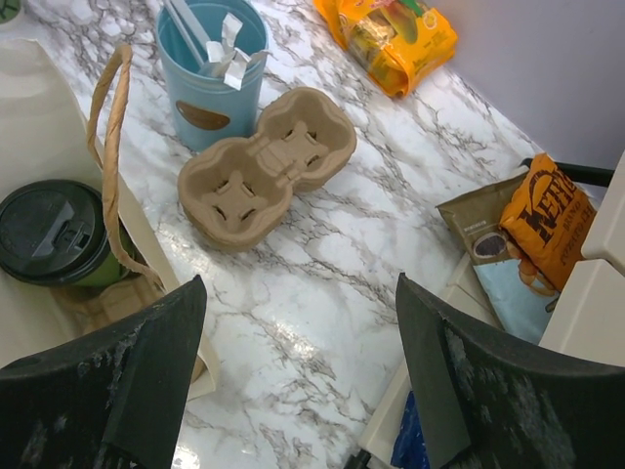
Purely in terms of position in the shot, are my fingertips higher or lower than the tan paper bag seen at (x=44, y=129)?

The fingertips are lower in the shot.

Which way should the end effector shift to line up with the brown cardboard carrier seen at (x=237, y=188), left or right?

The brown cardboard carrier seen at (x=237, y=188)? left.

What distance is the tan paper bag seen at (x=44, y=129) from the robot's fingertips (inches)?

About 9.2 inches straight-line.

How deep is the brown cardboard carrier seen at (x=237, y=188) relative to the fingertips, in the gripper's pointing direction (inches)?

9.8 inches from the fingertips.

